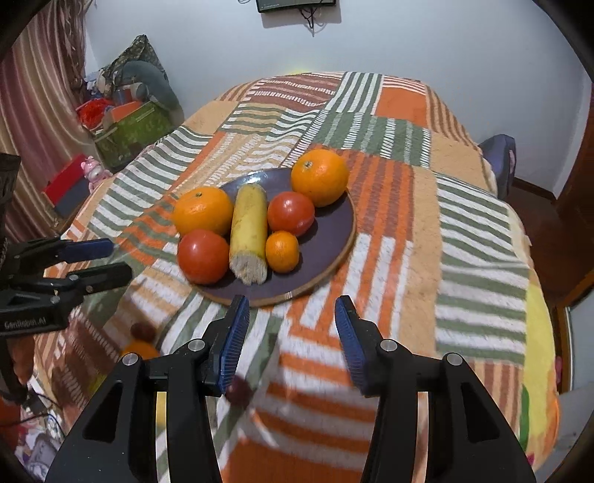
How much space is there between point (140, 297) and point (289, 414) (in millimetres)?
187

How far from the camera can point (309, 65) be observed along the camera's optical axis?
3.132 ft

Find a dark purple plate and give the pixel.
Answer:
(334,231)

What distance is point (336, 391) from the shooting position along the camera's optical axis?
0.440 ft

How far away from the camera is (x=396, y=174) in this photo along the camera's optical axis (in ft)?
0.900

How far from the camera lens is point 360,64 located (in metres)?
0.884

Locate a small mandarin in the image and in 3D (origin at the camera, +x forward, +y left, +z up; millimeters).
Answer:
[281,250], at (189, 7, -3)

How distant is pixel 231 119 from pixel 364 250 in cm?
40.9

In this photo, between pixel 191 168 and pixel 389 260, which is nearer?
pixel 389 260

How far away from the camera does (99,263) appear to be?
0.747ft

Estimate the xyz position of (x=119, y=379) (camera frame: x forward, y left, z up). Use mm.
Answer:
(49, 55, -43)

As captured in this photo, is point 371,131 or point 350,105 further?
point 350,105

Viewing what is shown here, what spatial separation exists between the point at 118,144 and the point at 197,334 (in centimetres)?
153.3

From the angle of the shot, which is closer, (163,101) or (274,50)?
(274,50)

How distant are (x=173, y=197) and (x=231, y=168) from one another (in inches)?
4.01

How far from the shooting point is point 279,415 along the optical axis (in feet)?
0.413

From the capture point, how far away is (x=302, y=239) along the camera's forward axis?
0.228 meters

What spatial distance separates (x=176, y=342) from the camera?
170 mm

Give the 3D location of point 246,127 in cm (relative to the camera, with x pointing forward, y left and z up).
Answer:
(41.3, 8.9, 23.8)
